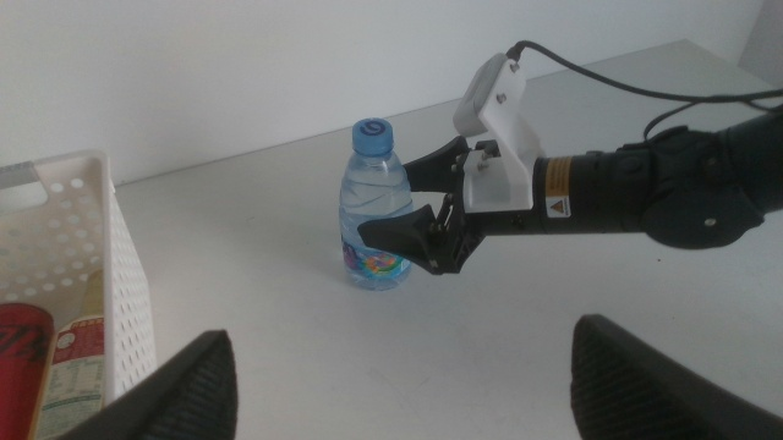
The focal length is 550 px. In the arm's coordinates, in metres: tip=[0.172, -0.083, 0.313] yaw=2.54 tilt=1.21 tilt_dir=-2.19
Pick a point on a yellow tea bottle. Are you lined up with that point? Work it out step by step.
Yellow tea bottle: pixel (81, 356)
Going straight down, the gripper lands: below the picture
Error right in the picture ~ -0.206 m
Error up in the picture ~ 0.151 m
Picture right, in the arm's axes = (cos(yaw), sin(yaw)) = (cos(2.54), sin(2.54)) = (-0.824, 0.566)
Picture up, in the arm's axes = (-sin(yaw), cos(yaw)) = (-0.566, -0.824)
Move = error right * picture right + error up * picture up = -0.206 * (-0.824, 0.566) + 0.151 * (-0.566, -0.824) = (0.084, -0.241) m
New position = tip + move = (0.172, -0.083) + (0.084, -0.241) = (0.256, -0.324) m
Length of the move = sqrt(0.084**2 + (-0.241)**2) = 0.255 m
Lined up (within 0.02 m)? 0.255 >= 0.02, so no
